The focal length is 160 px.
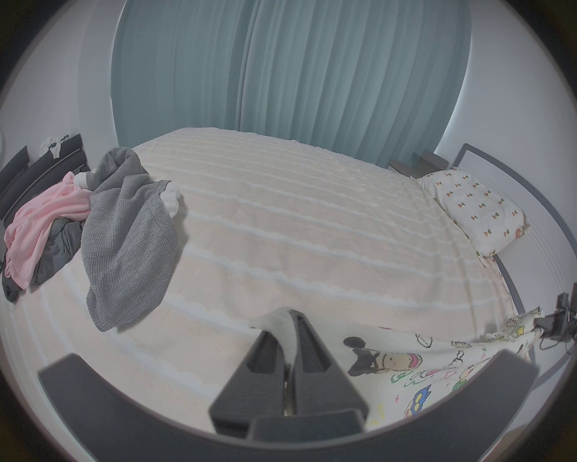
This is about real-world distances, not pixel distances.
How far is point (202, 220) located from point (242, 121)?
1.162 metres

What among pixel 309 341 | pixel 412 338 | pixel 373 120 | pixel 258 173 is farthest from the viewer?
pixel 373 120

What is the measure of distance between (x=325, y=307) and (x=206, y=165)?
0.493 metres

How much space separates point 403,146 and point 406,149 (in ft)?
0.182

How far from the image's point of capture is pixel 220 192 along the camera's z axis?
337mm

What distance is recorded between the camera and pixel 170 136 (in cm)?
66.6

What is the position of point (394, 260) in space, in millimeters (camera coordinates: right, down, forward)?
(214, 60, 272)

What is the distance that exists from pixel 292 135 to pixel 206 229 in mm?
1141

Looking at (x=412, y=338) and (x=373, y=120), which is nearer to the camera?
(x=412, y=338)

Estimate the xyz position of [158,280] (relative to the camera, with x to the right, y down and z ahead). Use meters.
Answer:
(-0.162, 0.062, 0.157)

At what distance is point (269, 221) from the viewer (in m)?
0.295

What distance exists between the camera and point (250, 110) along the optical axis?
38.93 inches

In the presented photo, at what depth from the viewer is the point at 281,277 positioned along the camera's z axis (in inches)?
8.40

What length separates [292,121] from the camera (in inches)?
40.54

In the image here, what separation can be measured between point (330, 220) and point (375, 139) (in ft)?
3.855

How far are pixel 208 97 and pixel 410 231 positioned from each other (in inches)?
59.73

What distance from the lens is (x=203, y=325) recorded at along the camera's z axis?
147 mm

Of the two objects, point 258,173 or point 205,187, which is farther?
point 258,173

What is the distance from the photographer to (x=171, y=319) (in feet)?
0.460

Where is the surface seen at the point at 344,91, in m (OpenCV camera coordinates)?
(0.406, -0.990, 0.833)

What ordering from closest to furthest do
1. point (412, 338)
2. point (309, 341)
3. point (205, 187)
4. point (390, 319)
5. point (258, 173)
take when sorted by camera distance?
point (309, 341) → point (412, 338) → point (390, 319) → point (205, 187) → point (258, 173)

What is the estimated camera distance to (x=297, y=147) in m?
0.752

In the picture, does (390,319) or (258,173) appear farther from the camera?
(258,173)
